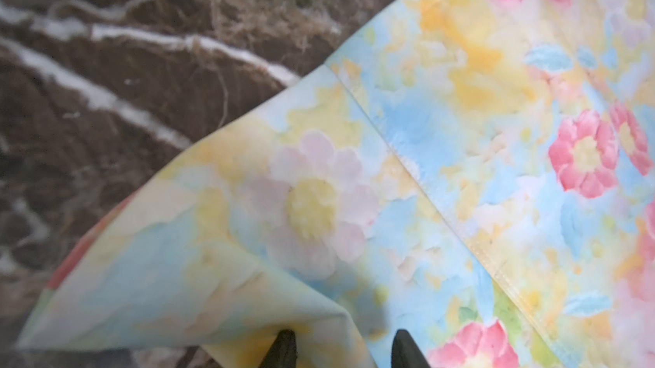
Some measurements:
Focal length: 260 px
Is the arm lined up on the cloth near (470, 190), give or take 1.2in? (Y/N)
N
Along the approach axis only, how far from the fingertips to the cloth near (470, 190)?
Approx. 4.7cm.
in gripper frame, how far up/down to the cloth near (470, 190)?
Up by 3.7cm.
